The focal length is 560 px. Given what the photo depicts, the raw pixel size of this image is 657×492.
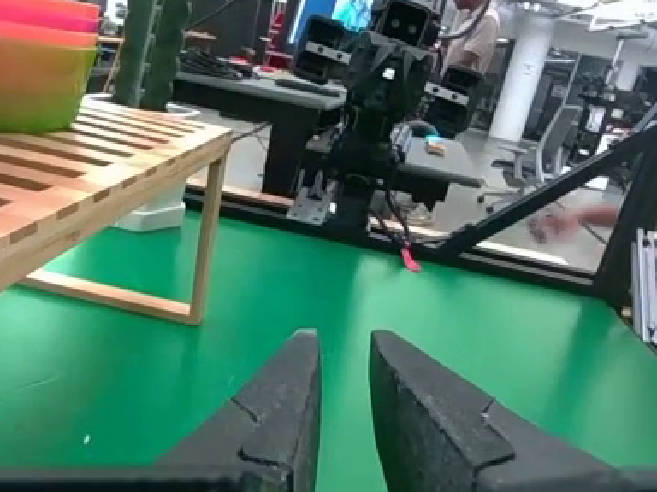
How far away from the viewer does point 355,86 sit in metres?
0.541

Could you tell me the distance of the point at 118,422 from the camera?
13.30 inches

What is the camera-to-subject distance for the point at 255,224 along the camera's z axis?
0.784 m

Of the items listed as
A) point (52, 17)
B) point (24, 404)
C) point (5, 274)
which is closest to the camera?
point (5, 274)

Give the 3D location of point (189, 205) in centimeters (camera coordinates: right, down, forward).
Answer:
(-19.6, -5.6, 77.0)

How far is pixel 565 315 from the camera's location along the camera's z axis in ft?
2.286

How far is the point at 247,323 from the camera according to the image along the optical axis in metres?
0.498

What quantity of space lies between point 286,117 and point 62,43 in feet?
3.073

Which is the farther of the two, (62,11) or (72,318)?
(72,318)

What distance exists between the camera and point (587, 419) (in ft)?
1.531

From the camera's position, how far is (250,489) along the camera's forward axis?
1.40 inches

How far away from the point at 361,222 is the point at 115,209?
0.559 metres

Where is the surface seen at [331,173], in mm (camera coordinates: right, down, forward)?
(2, -98, 757)

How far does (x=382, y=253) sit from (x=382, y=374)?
682 mm

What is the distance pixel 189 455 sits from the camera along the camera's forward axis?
0.060 metres

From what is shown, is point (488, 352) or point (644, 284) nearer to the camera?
point (488, 352)

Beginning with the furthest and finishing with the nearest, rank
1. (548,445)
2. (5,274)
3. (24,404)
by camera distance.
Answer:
1. (24,404)
2. (5,274)
3. (548,445)

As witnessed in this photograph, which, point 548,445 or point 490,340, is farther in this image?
point 490,340

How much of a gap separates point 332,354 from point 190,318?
12.6 cm

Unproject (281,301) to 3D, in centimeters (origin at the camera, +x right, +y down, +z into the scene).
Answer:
(-4.8, 5.6, 55.7)

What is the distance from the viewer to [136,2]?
61.0cm

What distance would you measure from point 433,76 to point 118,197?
406mm

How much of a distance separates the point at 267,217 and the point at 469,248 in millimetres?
283
